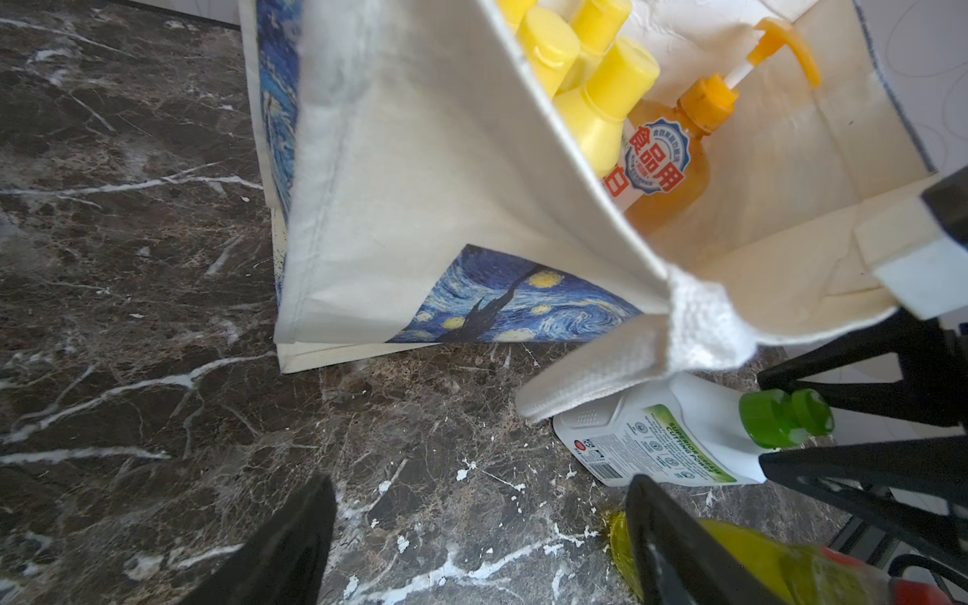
<question>i need to know: does the big yellow bottle seen at (657, 181) go farther from the camera or closer to the camera when it's moved to the canvas bag seen at (418, 190)? Return JSON.</question>
<answer>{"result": "closer"}</answer>
<question>Is the tool center point of the end effector to the left of the big yellow bottle seen at (657, 181)? Return JSON.</question>
<answer>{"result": true}</answer>
<question>For the canvas bag seen at (418, 190), the stationary target, which direction must the big yellow bottle seen at (657, 181) be moved horizontally in the image? Return JSON.</question>
<answer>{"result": "left"}</answer>
